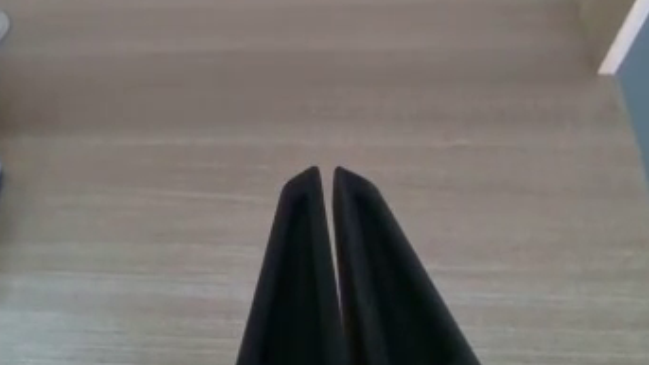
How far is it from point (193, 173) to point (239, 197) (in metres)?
0.046

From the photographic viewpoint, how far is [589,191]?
49.6 cm

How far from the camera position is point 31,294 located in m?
0.436

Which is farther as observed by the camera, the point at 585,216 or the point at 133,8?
the point at 133,8

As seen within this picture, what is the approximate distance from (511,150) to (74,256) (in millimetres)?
357

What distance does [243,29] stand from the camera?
0.593m

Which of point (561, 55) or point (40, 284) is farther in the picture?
point (561, 55)

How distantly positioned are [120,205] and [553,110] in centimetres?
36.8

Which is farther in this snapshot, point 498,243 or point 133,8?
point 133,8

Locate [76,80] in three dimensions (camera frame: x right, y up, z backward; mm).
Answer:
(-229, 94, -557)

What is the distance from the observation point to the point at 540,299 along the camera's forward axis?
0.445 metres

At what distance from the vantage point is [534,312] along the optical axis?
1.440ft

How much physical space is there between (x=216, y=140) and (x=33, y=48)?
220 mm

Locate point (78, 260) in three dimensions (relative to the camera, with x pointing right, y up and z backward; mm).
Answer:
(-188, -59, -453)

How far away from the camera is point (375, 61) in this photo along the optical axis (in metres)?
0.570

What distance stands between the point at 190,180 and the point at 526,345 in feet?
0.920

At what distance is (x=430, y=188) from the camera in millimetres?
495

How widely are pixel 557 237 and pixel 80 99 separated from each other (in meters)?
0.416

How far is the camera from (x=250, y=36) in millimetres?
588

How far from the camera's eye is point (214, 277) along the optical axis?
0.447 meters

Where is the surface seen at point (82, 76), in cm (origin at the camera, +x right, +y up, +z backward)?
(-22.4, 9.8, -55.8)
